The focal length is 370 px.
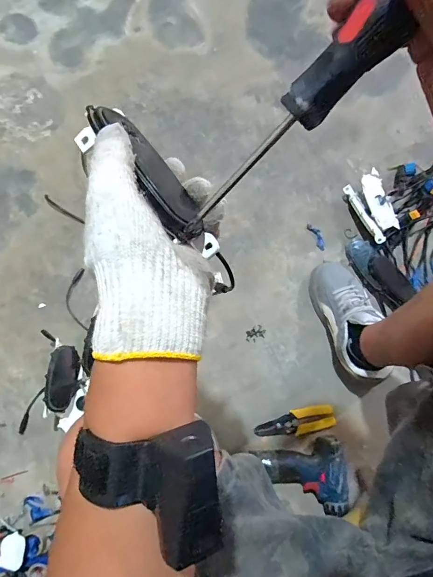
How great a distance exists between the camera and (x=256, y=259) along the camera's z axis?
873 mm

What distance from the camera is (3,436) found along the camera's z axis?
2.487 feet

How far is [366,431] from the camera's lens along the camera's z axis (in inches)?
29.95

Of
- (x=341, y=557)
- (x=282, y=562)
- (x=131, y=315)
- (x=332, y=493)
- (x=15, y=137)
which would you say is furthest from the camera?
(x=15, y=137)

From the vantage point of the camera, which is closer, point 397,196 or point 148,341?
point 148,341

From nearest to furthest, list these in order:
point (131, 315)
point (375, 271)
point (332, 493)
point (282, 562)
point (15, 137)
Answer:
point (131, 315) < point (282, 562) < point (332, 493) < point (375, 271) < point (15, 137)

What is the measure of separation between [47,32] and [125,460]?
3.784 feet

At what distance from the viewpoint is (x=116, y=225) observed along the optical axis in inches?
8.27

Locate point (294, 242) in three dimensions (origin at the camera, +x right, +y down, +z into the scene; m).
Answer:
(0.181, -0.107, 0.856)

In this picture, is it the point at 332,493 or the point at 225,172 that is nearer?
the point at 332,493

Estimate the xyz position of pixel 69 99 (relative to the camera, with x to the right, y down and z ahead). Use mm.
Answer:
(-367, -472, 920)

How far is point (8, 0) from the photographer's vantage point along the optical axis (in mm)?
987

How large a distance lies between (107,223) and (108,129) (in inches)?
3.04

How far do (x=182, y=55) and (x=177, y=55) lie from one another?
0.57 inches

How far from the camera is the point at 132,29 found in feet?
3.185

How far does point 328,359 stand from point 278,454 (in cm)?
22.4

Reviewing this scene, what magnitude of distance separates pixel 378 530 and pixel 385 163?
744 mm

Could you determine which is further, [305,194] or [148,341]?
[305,194]

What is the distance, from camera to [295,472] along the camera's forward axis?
694 millimetres

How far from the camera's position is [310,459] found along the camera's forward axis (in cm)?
72.0

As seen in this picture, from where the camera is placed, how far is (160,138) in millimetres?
915

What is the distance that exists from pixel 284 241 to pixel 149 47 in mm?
625

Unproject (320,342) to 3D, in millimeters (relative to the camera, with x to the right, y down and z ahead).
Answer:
(227, 118, 802)
